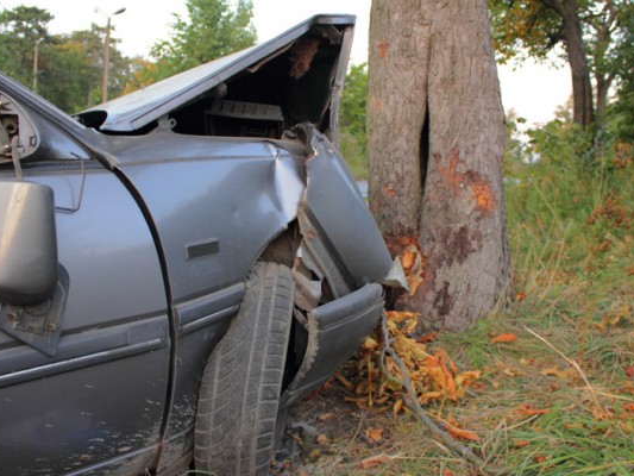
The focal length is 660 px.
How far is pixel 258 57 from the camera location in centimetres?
269

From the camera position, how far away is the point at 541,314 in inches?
150

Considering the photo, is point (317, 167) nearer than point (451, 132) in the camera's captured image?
Yes

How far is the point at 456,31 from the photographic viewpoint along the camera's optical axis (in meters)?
3.68

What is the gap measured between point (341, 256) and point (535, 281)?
2149mm

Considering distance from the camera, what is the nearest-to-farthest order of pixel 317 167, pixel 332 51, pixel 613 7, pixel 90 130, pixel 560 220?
pixel 90 130
pixel 317 167
pixel 332 51
pixel 560 220
pixel 613 7

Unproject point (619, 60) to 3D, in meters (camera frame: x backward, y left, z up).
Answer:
(-7.98, -3.67, 2.16)

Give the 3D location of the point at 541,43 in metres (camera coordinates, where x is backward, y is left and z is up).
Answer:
(-11.61, -3.97, 3.44)

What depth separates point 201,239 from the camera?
2167 mm

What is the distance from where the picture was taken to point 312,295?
8.30ft

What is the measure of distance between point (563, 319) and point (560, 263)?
4.20 feet

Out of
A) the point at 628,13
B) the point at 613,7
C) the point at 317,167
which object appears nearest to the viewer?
the point at 317,167

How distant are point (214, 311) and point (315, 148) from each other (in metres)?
0.82

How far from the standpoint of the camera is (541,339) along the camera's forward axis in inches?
136

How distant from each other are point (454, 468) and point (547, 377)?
87cm

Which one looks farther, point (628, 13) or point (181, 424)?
point (628, 13)

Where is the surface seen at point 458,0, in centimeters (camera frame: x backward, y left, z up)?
(-368, -79, 133)

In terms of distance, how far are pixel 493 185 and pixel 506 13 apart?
855 cm

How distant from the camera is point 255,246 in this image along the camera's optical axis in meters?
2.35

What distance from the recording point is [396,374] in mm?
3023

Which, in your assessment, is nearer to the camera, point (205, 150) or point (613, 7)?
point (205, 150)

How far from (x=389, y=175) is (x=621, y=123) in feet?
16.6

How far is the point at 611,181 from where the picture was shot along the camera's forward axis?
6.96 metres
